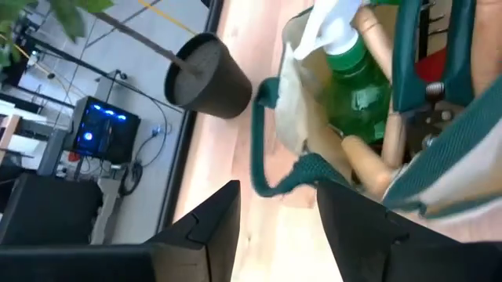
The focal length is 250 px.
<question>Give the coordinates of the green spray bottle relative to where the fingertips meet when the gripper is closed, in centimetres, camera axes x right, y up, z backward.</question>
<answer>[7.7, 5.8, -10.3]</answer>
